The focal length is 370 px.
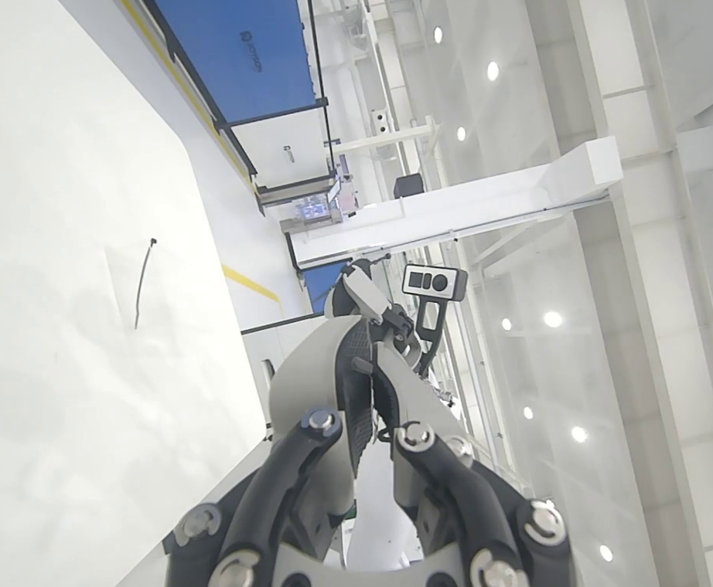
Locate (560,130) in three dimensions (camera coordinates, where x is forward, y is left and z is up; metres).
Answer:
(2.997, -1.637, 1.305)

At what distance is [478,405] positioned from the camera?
16.458 ft

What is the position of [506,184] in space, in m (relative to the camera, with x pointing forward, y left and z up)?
(2.820, -1.147, 0.818)

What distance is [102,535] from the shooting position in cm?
26.5

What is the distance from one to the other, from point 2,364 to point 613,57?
328.8cm

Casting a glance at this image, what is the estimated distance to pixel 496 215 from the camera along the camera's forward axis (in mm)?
2841

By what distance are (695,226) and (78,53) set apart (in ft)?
10.123

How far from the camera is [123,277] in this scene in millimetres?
412

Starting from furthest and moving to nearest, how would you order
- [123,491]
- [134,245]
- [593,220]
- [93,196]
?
[593,220] > [134,245] > [93,196] > [123,491]

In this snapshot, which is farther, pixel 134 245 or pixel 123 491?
pixel 134 245

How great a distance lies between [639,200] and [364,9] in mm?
4047

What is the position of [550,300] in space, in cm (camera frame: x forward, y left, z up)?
(347.0, -189.7, -6.5)

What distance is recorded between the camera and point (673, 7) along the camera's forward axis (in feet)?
7.284

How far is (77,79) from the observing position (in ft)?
1.373

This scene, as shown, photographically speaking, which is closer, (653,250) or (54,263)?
(54,263)

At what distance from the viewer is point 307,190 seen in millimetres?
4109

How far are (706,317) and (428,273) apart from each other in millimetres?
2843

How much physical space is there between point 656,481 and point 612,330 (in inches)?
49.24

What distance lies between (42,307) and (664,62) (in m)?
3.363

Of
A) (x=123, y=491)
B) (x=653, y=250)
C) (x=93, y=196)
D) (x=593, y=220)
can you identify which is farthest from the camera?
(x=593, y=220)

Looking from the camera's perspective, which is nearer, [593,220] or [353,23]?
[593,220]

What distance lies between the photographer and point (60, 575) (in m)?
0.218

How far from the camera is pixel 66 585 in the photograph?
21.8 centimetres
